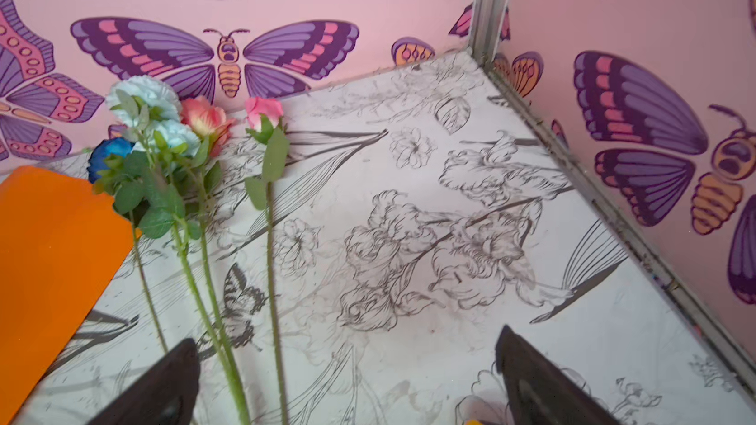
If this photo were printed and then turned round through a full circle, which side would the flower at (117,145) be on, left or right?
Left
If the flower at (117,145) were pushed sideways toward the image's nearest edge, would it go right or left?
Left
